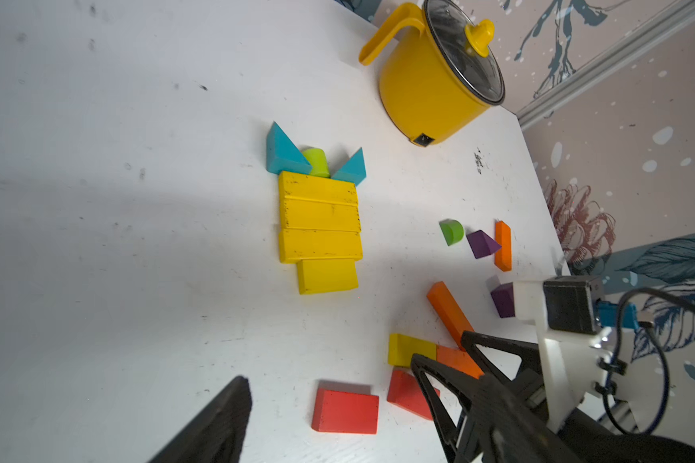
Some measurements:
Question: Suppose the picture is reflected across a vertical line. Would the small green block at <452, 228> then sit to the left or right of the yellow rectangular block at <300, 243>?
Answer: left

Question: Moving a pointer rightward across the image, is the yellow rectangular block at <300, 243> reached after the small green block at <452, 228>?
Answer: no

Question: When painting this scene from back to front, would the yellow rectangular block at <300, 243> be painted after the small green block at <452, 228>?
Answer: yes

